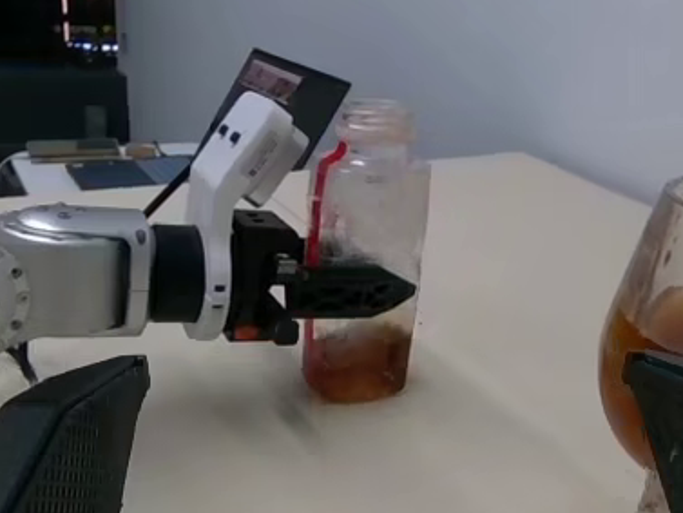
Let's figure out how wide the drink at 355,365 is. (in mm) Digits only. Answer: 56
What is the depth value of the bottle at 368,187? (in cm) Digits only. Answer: 33.2
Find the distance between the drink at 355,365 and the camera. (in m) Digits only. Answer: 0.378
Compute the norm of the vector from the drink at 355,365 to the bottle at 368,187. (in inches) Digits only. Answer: 3.8
